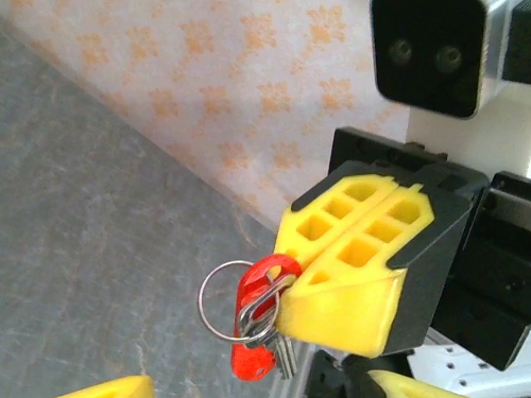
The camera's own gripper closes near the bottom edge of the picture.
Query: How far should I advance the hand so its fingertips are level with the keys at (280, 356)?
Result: Moving straight along its axis, the tool tip reaches the level of the keys at (280, 356) after 3.8 centimeters.
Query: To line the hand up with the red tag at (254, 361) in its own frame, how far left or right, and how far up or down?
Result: Aligning the claw with the red tag at (254, 361) in the end effector's frame takes 0.1 centimeters to the left and 2.3 centimeters down.
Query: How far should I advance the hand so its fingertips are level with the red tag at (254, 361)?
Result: Moving straight along its axis, the tool tip reaches the level of the red tag at (254, 361) after 3.5 centimeters.
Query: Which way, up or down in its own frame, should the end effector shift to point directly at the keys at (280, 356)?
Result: To aim directly at the keys at (280, 356), the end effector must shift, in its own frame, down.
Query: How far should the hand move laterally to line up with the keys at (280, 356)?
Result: In the left-right direction, the keys at (280, 356) are displaced from the claw by 0.8 centimeters to the right.
